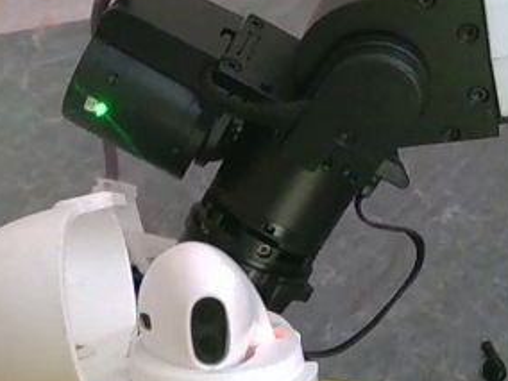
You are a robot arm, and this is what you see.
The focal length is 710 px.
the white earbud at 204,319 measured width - 0.01 m
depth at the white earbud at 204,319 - 0.07 m
